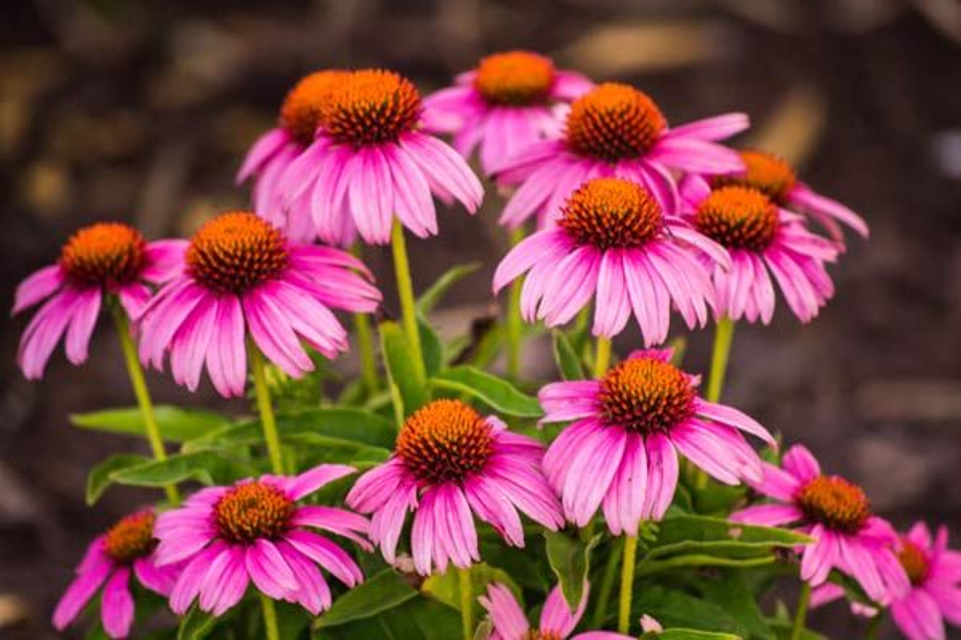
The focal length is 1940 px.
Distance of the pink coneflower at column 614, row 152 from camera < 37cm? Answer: no
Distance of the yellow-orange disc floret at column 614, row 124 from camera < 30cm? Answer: no
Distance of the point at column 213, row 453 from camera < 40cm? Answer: no
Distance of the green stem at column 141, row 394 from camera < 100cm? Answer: yes
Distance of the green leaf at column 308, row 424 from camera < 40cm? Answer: no
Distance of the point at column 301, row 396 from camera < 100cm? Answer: yes
